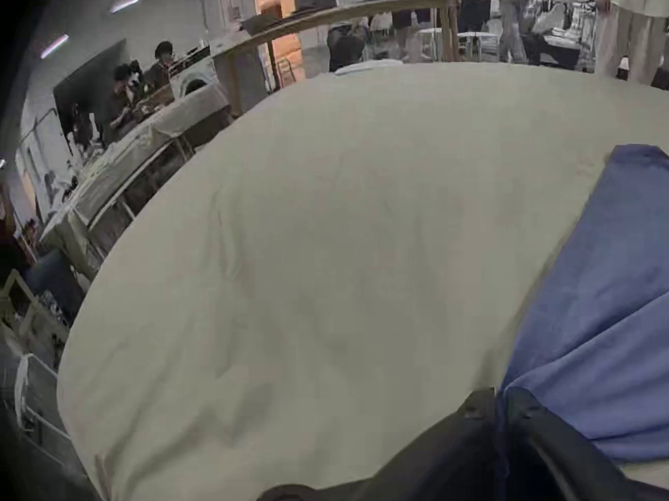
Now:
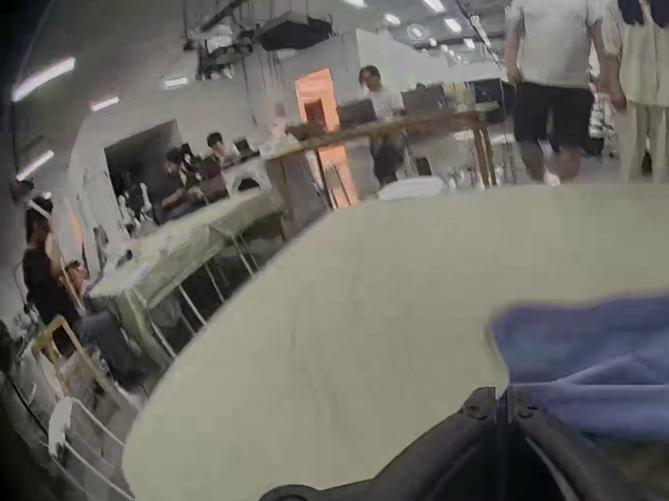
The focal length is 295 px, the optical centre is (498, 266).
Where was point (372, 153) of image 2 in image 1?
[330, 46]
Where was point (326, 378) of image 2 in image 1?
[240, 230]
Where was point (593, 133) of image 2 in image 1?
[568, 43]
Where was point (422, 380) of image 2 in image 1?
[349, 218]
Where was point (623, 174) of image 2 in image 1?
[597, 72]
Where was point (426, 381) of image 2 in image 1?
[353, 219]
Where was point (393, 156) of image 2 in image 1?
[352, 47]
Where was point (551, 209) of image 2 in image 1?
[519, 81]
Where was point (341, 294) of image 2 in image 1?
[273, 151]
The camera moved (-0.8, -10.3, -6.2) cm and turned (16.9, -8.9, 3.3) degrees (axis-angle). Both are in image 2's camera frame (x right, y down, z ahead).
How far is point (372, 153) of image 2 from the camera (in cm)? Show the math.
In image 1: (330, 46)
Lens distortion: too large to triangulate
Depth ≈ 238.6 cm
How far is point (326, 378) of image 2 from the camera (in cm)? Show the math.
In image 1: (240, 230)
Lens distortion: too large to triangulate
Depth ≈ 35.4 cm
